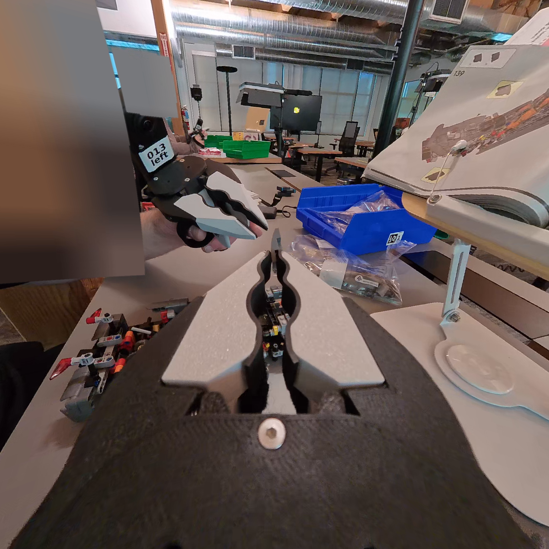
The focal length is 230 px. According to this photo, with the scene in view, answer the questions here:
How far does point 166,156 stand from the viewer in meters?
0.27

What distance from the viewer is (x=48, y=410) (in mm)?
221

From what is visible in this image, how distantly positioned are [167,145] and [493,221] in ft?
1.07

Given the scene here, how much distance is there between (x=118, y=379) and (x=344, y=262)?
1.308ft

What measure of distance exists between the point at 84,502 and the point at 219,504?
2.3 centimetres

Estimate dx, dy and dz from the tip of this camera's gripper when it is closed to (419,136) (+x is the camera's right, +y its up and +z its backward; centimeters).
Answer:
(20.0, 17.6, -16.7)

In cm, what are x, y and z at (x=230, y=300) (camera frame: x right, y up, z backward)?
(-1.8, -1.0, -9.2)

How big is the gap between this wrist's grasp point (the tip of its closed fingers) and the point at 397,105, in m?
1.01

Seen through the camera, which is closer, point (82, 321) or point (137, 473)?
point (137, 473)

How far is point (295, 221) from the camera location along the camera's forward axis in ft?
2.25

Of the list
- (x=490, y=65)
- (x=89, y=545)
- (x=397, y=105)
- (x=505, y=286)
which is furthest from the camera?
(x=397, y=105)

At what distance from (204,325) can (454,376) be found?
30.3cm

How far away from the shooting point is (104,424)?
54 millimetres

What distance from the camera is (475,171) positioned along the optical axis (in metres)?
0.22

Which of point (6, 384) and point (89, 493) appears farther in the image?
point (6, 384)

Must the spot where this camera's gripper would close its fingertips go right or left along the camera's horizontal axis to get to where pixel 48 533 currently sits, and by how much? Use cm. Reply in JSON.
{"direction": "left", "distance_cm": 3.9}

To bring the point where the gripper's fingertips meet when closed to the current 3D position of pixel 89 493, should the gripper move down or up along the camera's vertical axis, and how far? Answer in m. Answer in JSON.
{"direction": "down", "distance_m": 0.054}

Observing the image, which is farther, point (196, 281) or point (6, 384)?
point (196, 281)

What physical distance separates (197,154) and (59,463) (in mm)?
2000

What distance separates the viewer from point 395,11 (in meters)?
3.82

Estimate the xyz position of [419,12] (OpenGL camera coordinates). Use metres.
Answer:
(0.448, 0.810, -0.713)

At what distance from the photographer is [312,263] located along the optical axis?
42.1 centimetres

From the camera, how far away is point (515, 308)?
1.227 ft

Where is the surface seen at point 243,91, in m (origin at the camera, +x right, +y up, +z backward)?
(-0.206, 1.216, -1.532)

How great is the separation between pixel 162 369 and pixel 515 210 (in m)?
0.26

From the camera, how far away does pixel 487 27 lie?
4.25 meters

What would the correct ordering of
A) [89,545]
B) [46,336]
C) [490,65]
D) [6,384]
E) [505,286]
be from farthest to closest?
1. [46,336]
2. [505,286]
3. [490,65]
4. [6,384]
5. [89,545]
